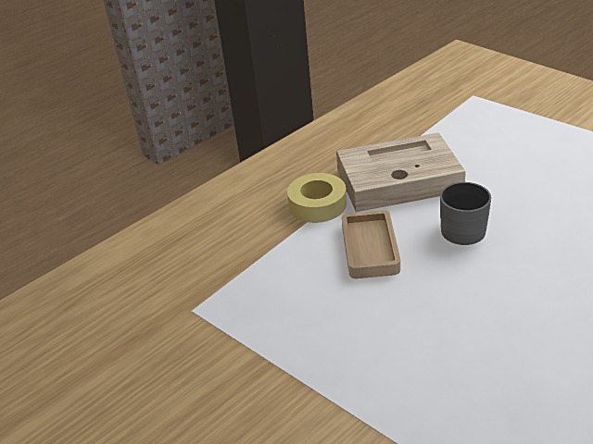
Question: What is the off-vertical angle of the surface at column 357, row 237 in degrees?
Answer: 90

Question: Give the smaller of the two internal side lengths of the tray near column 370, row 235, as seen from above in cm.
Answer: 4

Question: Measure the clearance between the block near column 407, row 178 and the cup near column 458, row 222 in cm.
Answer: 4

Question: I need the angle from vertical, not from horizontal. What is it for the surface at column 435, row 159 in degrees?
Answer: 90

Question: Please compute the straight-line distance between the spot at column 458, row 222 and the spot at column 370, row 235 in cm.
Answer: 8

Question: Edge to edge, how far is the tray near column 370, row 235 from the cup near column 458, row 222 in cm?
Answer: 4

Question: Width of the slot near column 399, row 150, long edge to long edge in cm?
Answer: 2

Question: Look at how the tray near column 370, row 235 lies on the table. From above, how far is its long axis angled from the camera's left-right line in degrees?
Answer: 87

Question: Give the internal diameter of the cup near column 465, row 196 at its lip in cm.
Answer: 4

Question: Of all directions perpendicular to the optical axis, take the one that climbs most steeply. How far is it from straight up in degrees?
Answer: 38

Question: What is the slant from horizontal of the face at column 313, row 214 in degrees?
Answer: 90

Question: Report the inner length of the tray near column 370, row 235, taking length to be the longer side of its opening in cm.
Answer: 7

